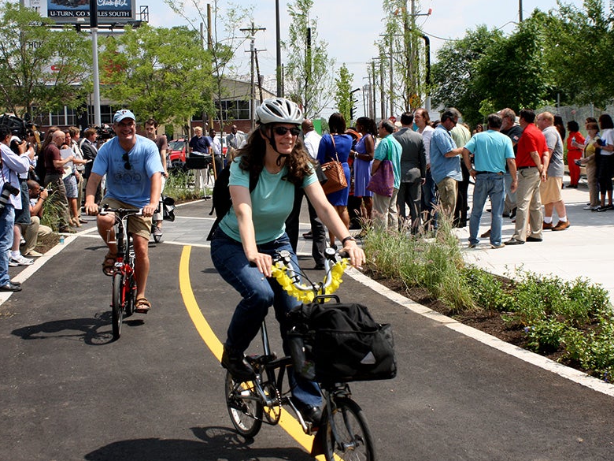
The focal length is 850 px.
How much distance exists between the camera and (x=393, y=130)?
44.7 feet

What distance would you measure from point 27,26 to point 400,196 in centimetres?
2988

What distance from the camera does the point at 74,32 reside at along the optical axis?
42087 mm

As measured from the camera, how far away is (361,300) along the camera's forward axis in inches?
369

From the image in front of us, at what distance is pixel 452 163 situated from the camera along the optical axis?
44.5 ft

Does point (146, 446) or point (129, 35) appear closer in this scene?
point (146, 446)

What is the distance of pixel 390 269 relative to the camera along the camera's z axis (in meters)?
10.7

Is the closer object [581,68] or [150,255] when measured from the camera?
[150,255]

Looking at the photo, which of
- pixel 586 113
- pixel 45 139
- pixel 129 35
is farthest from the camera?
pixel 129 35

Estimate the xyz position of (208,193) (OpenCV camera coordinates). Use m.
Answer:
(-2.96, -1.12, 25.59)

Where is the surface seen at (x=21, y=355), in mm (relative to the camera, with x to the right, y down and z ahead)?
(-2443, 1071, 7236)

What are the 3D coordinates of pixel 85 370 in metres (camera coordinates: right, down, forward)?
(-1.77, 1.12, 6.77)

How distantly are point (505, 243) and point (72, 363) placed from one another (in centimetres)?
809

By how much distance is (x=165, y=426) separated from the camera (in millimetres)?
5427

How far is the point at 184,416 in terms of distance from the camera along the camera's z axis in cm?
562

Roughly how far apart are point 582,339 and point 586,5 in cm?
1340

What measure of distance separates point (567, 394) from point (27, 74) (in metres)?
38.3

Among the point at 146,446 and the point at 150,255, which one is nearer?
the point at 146,446

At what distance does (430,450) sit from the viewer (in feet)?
16.3

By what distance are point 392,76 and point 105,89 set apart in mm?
15617

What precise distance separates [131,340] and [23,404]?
6.24ft

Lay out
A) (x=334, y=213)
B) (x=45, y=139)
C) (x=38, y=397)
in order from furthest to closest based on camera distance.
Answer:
1. (x=45, y=139)
2. (x=38, y=397)
3. (x=334, y=213)

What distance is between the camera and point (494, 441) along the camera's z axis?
16.7 ft
